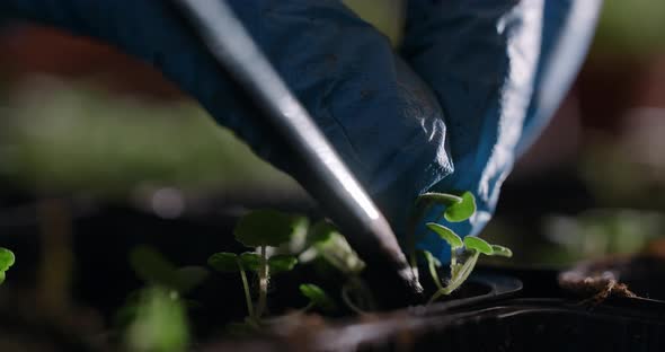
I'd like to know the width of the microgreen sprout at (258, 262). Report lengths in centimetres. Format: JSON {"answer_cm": 1.5}
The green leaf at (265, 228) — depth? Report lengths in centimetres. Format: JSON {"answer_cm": 18.5}
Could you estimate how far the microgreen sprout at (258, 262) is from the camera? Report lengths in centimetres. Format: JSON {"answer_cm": 18.8}
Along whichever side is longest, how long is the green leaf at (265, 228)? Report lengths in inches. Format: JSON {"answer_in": 0.5}
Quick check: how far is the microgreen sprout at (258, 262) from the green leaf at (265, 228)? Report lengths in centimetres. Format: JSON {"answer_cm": 0.8}
